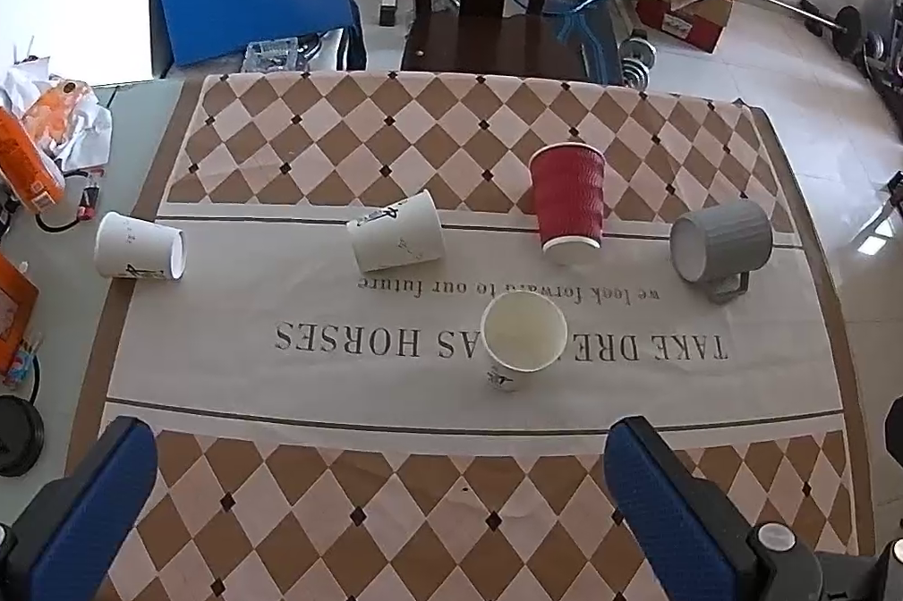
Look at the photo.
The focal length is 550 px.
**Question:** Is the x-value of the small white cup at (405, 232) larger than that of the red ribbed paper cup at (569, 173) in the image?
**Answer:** No

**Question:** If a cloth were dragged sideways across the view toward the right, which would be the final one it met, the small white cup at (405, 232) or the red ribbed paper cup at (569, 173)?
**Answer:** The red ribbed paper cup

